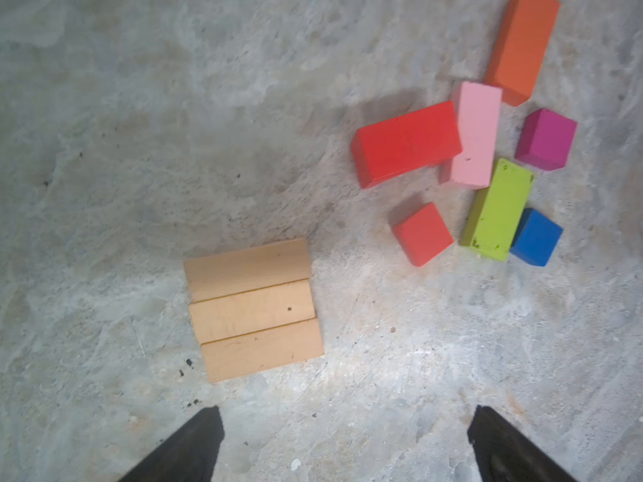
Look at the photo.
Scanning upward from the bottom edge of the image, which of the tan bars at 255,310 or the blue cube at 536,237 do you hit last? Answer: the blue cube
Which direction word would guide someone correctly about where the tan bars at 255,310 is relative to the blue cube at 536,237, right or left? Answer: left
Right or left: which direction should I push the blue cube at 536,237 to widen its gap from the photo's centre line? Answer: right
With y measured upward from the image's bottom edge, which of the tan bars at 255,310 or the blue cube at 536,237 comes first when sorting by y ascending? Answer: the tan bars
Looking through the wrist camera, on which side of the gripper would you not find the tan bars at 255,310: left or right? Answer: right
